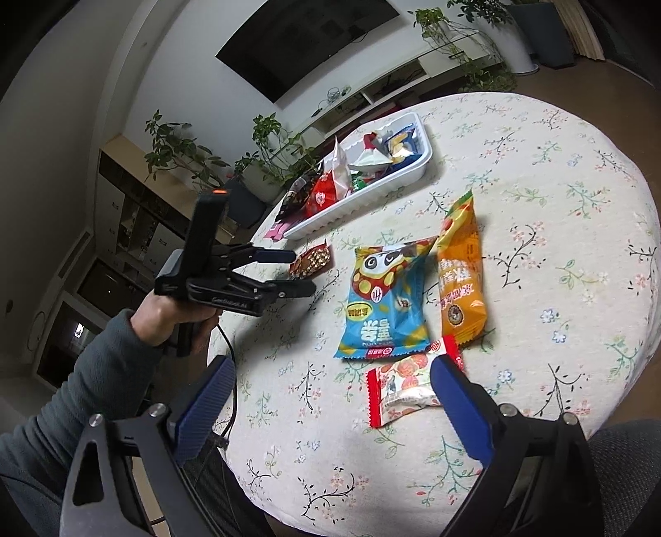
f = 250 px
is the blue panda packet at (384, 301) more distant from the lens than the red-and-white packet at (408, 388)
Yes
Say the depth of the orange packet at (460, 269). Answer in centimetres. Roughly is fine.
15 centimetres
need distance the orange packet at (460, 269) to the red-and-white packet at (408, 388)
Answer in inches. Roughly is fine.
3 inches
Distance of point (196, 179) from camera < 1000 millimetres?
No
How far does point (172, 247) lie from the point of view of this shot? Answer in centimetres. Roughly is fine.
336 centimetres
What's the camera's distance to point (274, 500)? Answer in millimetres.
154 millimetres
